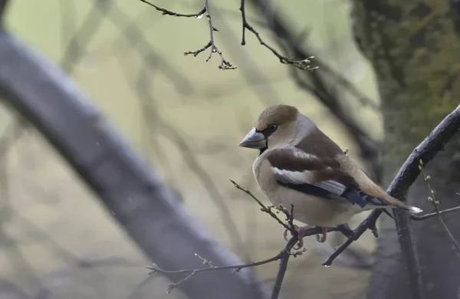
How far does the camera sit from the point at (x=137, y=172)? Give it in metres. Leave out the unit.
=> 1.07
How far does the camera sit from the bird? Give it in metres. Leave out the unit.
=> 0.80
How far does the camera sit from the point at (x=400, y=152)? Give it in metres. Leave out the unit.
=> 1.01
How far does the camera sit from the point at (x=92, y=177)? Give it in metres. Leave out the unit.
=> 1.05
